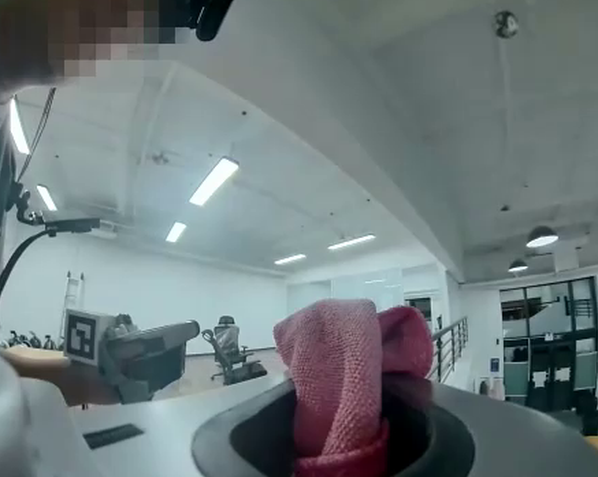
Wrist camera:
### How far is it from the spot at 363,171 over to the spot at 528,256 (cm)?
713.8

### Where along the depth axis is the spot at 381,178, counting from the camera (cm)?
135.8

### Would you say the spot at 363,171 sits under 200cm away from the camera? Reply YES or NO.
YES

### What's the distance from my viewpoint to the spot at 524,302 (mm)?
4178

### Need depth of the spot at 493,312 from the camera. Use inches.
185.6

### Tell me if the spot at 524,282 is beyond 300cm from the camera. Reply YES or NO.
YES

